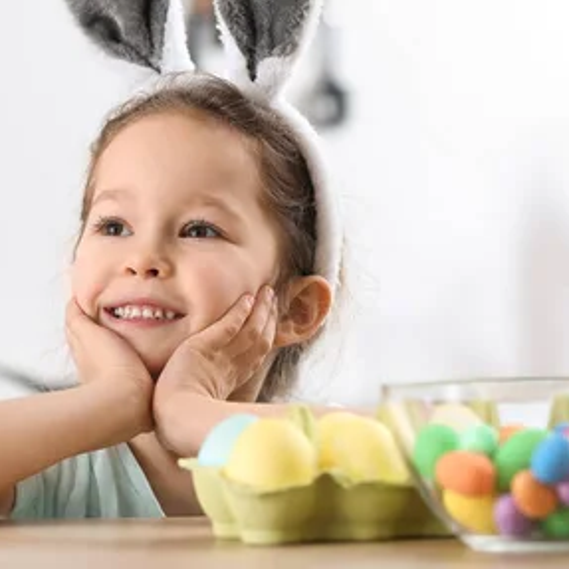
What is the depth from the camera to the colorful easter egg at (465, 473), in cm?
86.3
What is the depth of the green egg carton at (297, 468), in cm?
91.8
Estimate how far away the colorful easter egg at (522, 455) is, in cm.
85.9
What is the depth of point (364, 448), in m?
0.923
